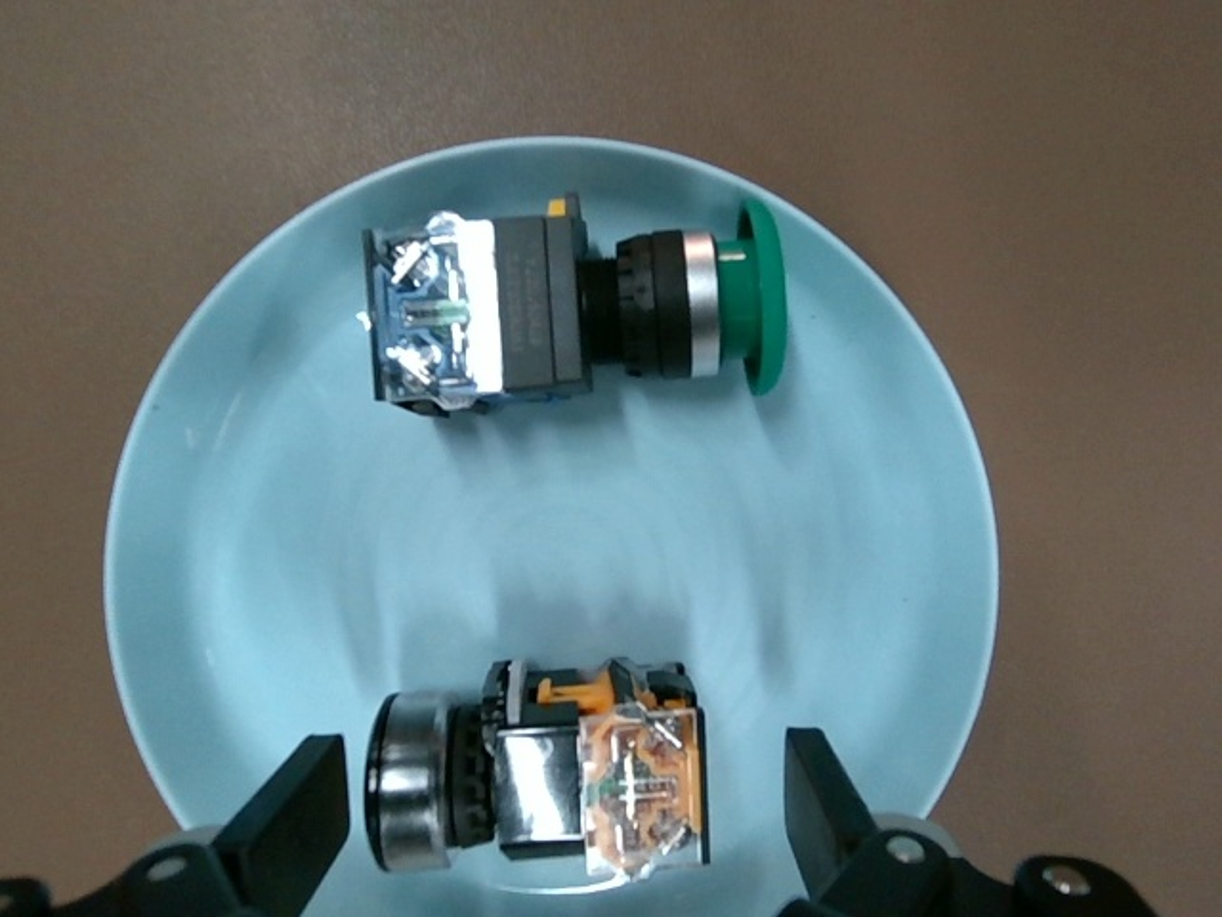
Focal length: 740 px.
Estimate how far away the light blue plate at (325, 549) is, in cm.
15.2
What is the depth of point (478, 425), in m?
0.168
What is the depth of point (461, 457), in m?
0.169
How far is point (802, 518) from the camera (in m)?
0.170
